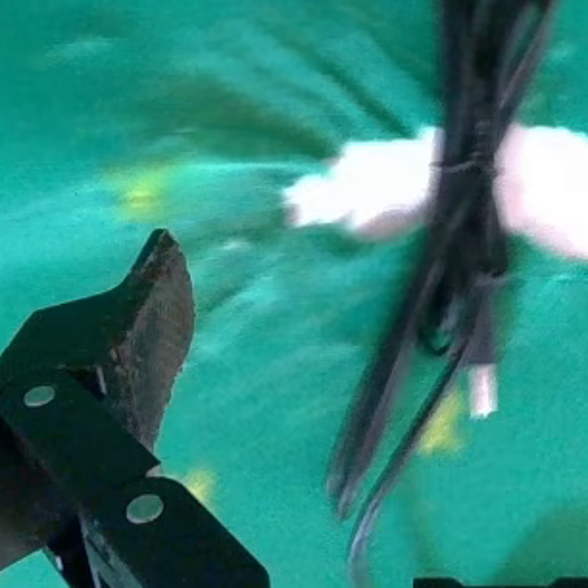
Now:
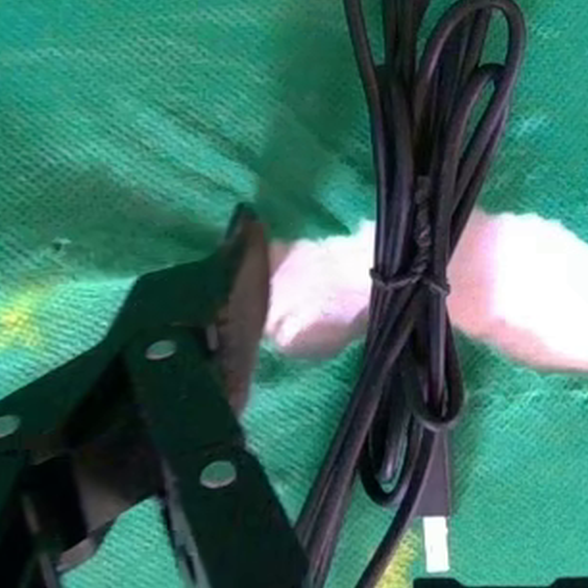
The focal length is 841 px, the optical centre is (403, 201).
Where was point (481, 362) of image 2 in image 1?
[516, 250]
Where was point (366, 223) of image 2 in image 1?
[428, 129]
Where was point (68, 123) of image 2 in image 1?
[186, 38]
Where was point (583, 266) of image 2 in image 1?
out of view
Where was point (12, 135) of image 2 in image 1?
[140, 45]
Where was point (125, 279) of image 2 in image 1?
[228, 169]
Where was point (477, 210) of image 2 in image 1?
[516, 123]
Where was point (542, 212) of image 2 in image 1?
[570, 126]
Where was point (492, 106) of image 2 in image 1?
[533, 34]
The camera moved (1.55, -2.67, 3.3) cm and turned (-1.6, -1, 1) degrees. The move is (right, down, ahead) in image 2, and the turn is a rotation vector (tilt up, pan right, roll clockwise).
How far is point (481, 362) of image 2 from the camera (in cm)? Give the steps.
Match in image 1: (516, 250)
Lens distortion: small
With the camera's turn undone = (516, 250) rotated by (1.6, 1, -1) degrees = (531, 224)
Parallax in y = 224 - 362 = -138 px
Pixels from centre = 224 - 201 = 23 px
Depth = (focal length * move down - pixels from centre * move ahead) / parallax = (841 * (-2.67) - 23 * 3.3) / (-138) = (-2245.47 - 75.9) / (-138) = -2321.37 / (-138) = 16.8 cm
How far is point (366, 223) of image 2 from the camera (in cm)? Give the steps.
Match in image 1: (428, 129)
Lens distortion: small
With the camera's turn undone = (428, 129) rotated by (1.6, 1, -1) degrees = (441, 105)
Parallax in y = 105 - 223 = -118 px
Pixels from centre = 105 - 201 = -96 px
Depth = (focal length * move down - pixels from centre * move ahead) / parallax = (841 * (-2.67) - (-96) * 3.3) / (-118) = (-2245.47 - (-316.8)) / (-118) = -1928.67 / (-118) = 16.3 cm
